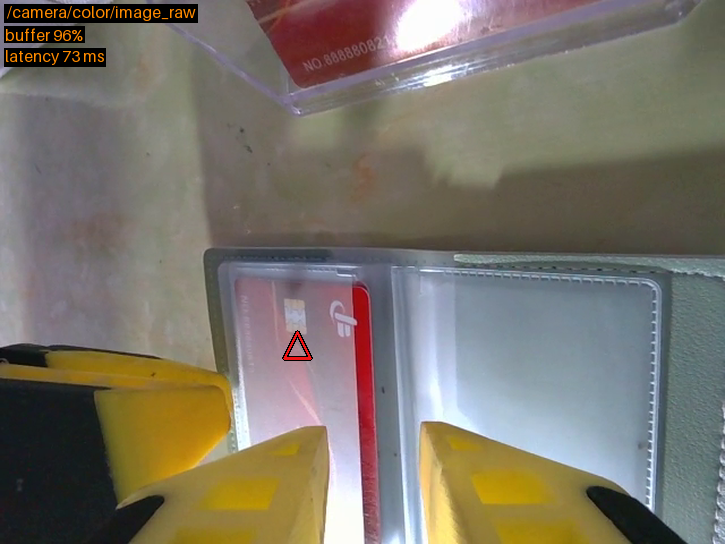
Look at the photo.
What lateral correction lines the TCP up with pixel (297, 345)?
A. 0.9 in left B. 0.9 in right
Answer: A
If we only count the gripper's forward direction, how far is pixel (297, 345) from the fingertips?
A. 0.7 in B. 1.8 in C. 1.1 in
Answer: B
